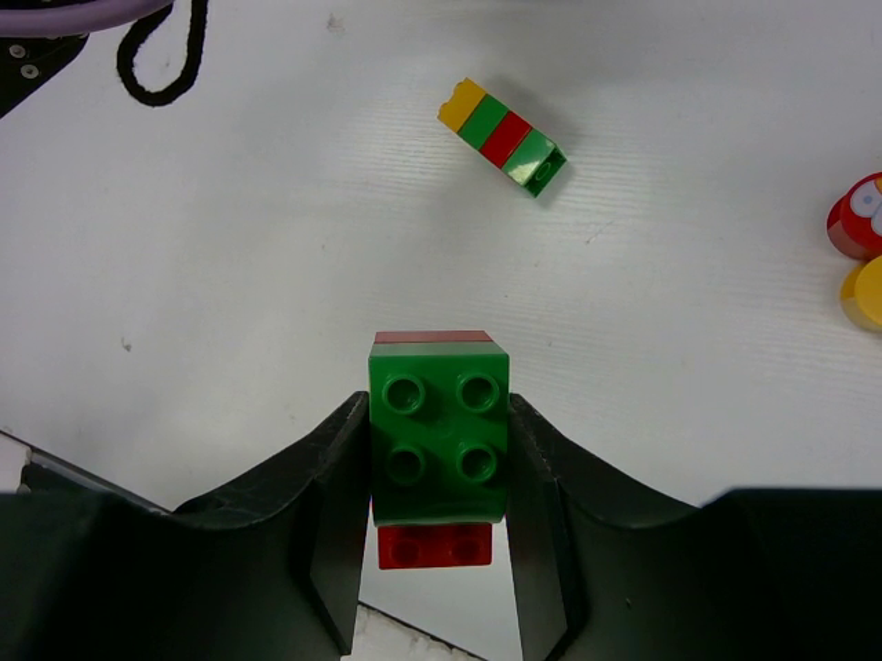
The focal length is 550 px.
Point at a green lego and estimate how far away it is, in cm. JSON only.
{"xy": [538, 159], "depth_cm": 32.3}
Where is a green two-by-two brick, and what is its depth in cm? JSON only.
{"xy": [478, 117], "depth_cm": 34.1}
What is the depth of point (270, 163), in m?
0.45
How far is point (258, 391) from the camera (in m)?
0.46
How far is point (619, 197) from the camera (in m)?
0.33
